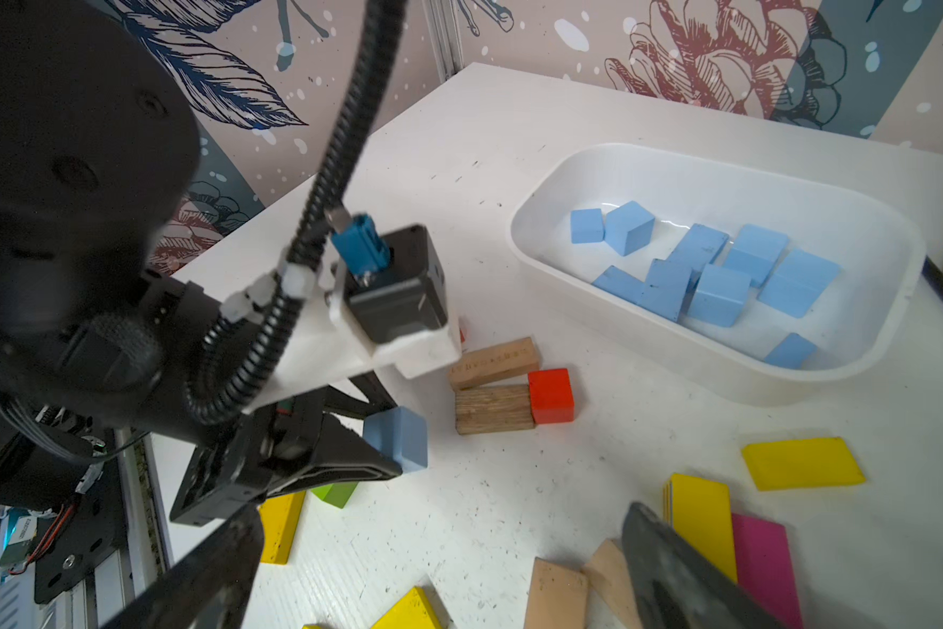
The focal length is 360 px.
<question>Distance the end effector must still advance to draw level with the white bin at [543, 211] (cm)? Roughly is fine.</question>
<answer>30 cm</answer>
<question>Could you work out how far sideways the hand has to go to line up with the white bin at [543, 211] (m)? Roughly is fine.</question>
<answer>right: 0.10 m</answer>
